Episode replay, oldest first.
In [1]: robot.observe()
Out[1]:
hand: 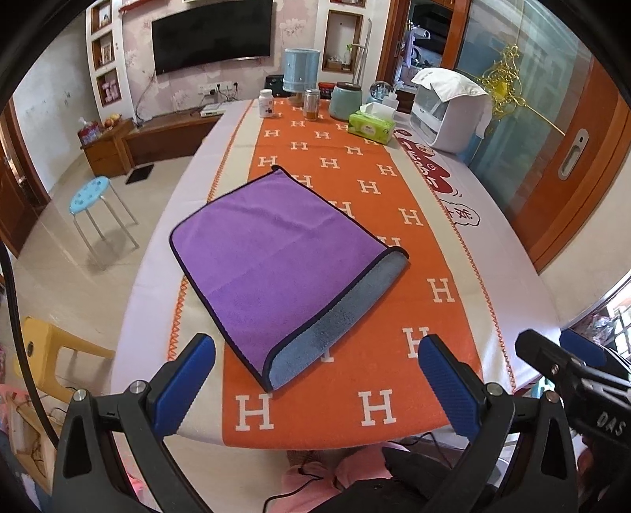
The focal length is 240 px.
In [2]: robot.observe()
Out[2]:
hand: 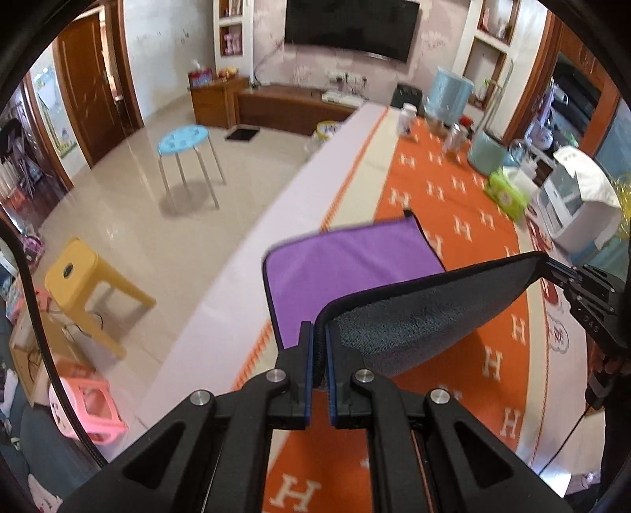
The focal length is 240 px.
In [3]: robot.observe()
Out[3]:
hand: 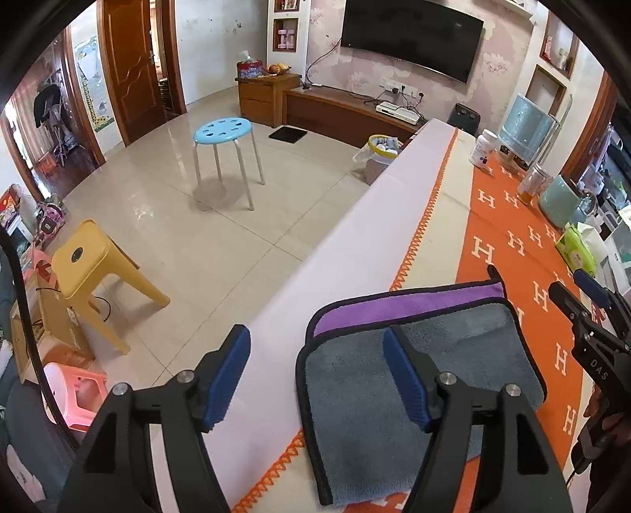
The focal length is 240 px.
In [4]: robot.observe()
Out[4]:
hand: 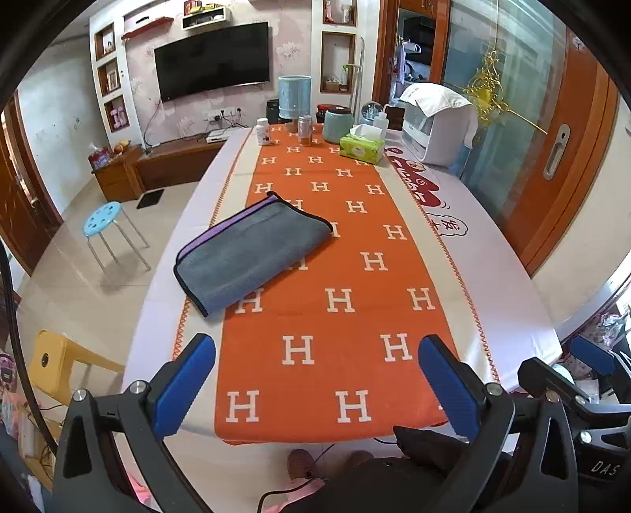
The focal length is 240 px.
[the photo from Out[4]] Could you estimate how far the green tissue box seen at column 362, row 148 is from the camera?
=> 70.6cm
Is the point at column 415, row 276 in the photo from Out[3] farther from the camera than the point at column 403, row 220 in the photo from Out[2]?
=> No
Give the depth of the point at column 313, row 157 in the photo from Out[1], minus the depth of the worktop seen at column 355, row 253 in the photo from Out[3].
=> 27.8cm
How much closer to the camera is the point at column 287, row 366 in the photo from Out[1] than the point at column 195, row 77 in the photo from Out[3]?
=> 186.7cm
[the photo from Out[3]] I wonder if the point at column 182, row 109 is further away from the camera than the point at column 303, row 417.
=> Yes
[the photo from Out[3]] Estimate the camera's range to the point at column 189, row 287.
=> 107.4cm
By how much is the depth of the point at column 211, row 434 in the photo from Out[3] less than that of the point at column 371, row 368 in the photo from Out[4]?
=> 15.5cm
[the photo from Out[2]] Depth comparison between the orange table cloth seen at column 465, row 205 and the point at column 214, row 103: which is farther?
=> The point at column 214, row 103
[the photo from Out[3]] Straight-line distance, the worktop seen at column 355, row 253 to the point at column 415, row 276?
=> 8.0cm
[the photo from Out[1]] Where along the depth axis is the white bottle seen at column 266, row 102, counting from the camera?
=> 67.8cm
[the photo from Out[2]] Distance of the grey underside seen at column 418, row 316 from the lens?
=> 14.1cm
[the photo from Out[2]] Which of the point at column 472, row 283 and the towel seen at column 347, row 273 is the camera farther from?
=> The towel seen at column 347, row 273
